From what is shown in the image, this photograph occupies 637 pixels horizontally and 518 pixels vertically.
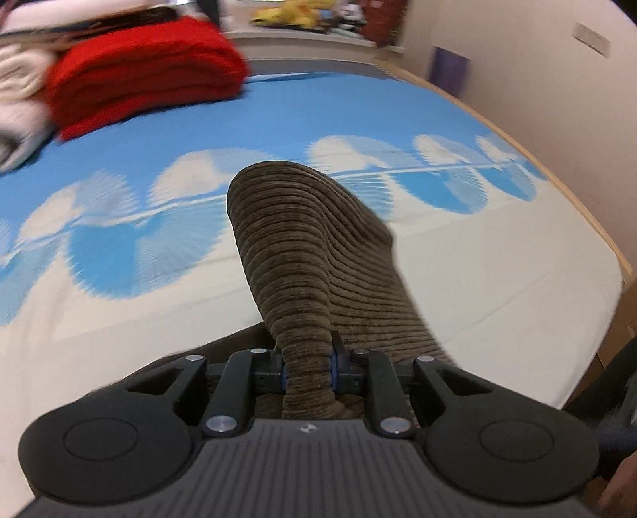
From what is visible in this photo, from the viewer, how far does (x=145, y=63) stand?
0.493m

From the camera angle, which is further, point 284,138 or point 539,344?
point 284,138

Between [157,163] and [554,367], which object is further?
[157,163]

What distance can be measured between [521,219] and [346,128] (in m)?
0.469

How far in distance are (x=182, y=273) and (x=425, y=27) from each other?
1.632 metres

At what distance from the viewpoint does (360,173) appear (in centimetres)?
54.5

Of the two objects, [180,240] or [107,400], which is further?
[180,240]

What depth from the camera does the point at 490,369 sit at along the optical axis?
31.4 centimetres

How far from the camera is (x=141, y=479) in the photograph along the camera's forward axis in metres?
0.037

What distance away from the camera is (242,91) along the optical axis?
2.508 feet

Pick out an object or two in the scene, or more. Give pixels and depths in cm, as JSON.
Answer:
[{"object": "bed", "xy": [497, 279], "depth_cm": 41.9}, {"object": "folded red blanket", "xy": [147, 75], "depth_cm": 52.7}, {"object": "yellow soft toy", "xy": [287, 15], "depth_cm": 108.4}]

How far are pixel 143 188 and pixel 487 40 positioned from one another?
1.594m

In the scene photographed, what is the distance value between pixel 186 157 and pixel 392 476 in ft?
1.933

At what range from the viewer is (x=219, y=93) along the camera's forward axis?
679mm

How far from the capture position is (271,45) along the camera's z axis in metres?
1.011

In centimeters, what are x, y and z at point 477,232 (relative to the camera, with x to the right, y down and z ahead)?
(29.6, -5.9, 48.7)

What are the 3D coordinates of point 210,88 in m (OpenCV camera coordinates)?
(-0.282, -0.470, 0.656)

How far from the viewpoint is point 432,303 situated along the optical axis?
372mm
